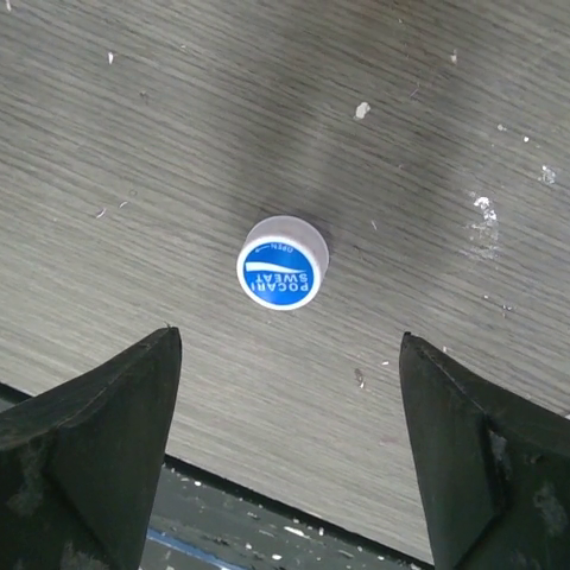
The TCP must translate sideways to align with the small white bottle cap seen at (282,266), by 0.2 cm to the left.
